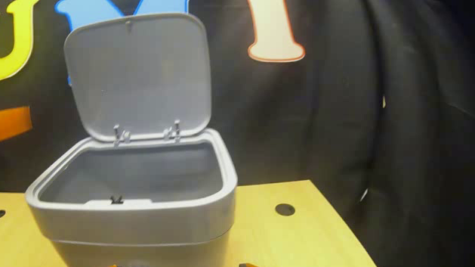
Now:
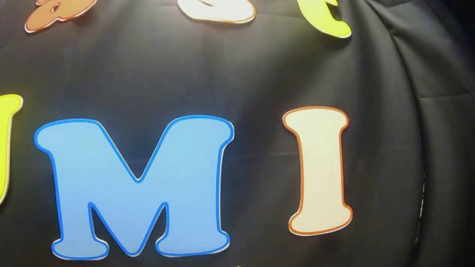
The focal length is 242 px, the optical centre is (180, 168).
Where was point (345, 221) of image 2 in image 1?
[299, 55]
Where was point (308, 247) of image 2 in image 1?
[268, 73]
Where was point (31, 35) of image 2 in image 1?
out of view
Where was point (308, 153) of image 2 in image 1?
[257, 7]
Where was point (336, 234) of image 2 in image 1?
[295, 68]
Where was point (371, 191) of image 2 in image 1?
[324, 43]
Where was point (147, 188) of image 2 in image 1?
hidden
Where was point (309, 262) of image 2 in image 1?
[272, 90]
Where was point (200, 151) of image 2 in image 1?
[171, 1]
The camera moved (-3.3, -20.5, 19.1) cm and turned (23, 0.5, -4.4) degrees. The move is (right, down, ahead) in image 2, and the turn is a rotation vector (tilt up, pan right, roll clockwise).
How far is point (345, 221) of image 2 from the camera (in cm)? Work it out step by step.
Same point in image 1: (299, 55)
Lens distortion: too large to triangulate
Depth by eye ≈ 44.0 cm
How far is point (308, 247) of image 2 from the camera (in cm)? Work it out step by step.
Same point in image 1: (268, 73)
Lens distortion: too large to triangulate
Depth by eye ≈ 43.6 cm
